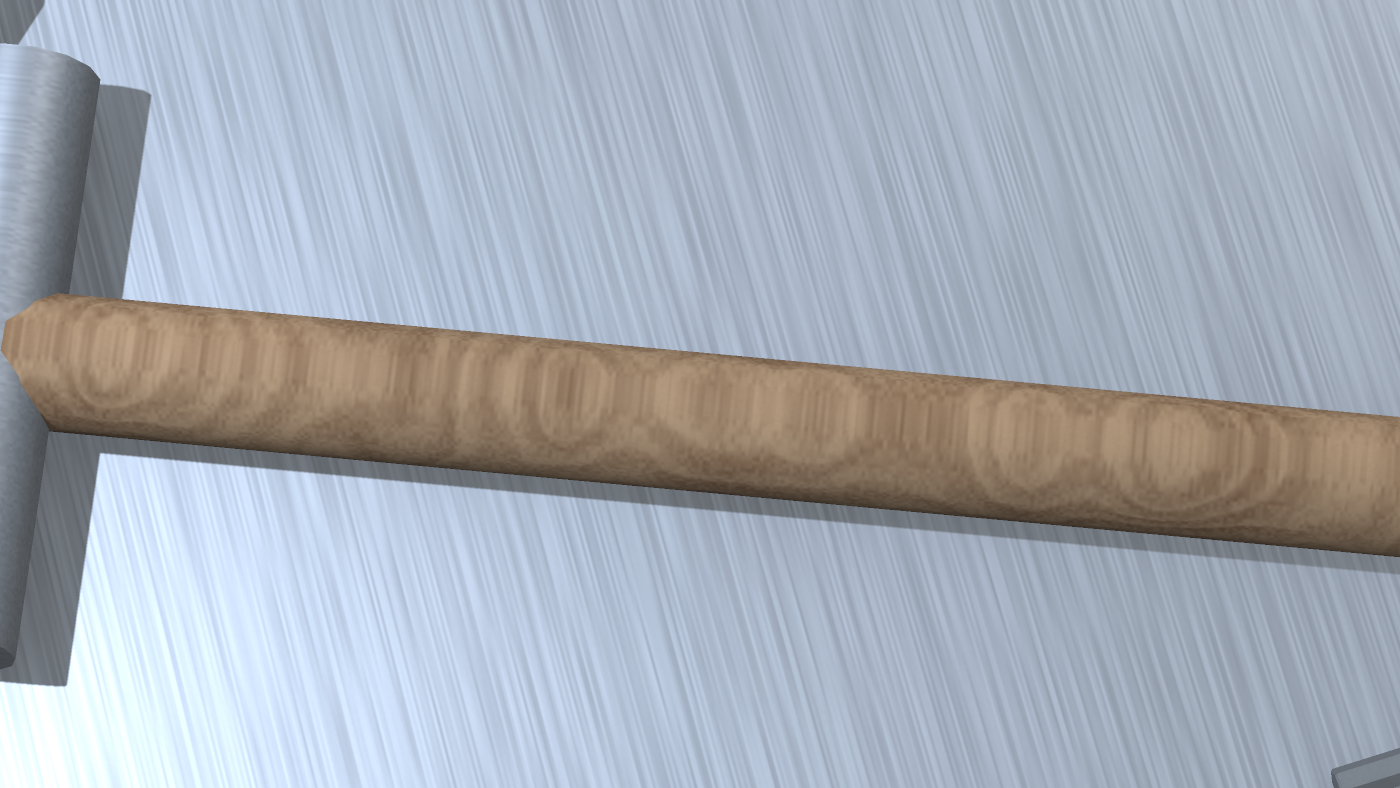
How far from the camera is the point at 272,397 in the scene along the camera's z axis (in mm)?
912

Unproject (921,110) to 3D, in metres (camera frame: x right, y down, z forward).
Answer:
(0.041, -0.052, 0.954)

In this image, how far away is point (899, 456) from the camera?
2.978 ft

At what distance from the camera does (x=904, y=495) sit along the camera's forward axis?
2.991ft

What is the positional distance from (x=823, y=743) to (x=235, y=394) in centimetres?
12.1

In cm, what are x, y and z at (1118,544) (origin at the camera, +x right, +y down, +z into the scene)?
(7.5, 2.7, 92.7)

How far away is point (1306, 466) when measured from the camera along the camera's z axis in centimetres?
90.5

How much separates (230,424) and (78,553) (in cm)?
3.9

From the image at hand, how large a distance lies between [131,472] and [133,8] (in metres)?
0.091

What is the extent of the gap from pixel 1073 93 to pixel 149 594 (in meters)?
0.193

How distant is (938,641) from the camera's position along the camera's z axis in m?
0.922

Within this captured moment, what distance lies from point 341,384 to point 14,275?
62 mm

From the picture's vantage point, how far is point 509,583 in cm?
92.6

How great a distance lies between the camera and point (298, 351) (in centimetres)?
91.3

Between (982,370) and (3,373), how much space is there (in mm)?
176

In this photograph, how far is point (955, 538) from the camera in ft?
3.043

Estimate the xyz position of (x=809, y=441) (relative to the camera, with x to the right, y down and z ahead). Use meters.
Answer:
(0.019, 0.008, 0.908)

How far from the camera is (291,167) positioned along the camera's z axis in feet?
3.120
